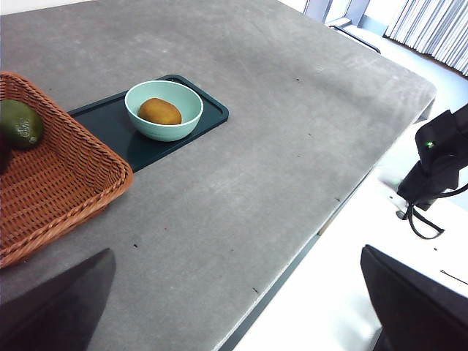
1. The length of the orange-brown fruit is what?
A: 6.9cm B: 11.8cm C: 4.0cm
A: 6.9cm
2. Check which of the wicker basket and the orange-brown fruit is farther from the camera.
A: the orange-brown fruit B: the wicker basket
A: the orange-brown fruit
